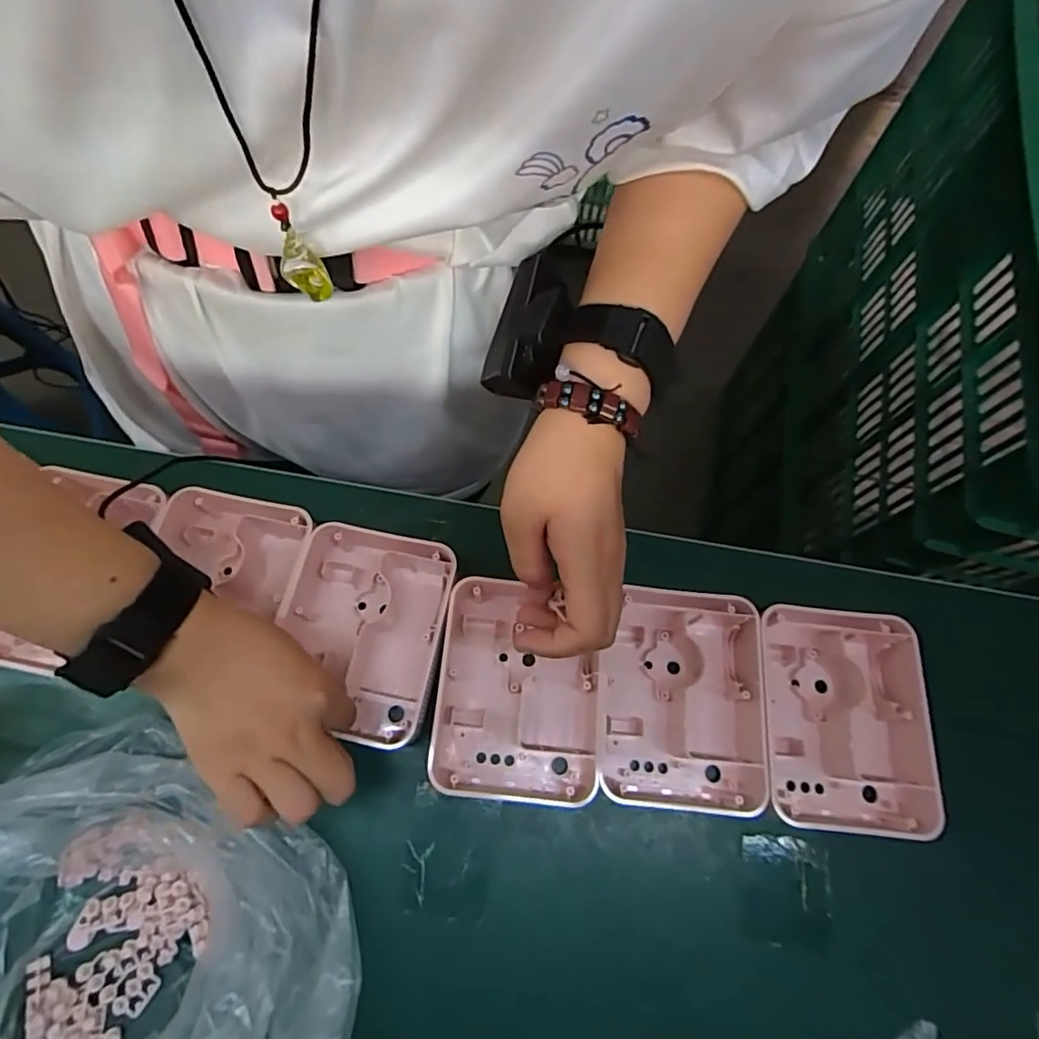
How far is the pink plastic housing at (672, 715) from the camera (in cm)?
35.9
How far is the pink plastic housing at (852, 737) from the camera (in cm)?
36.1
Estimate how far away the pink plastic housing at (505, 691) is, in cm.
36.1
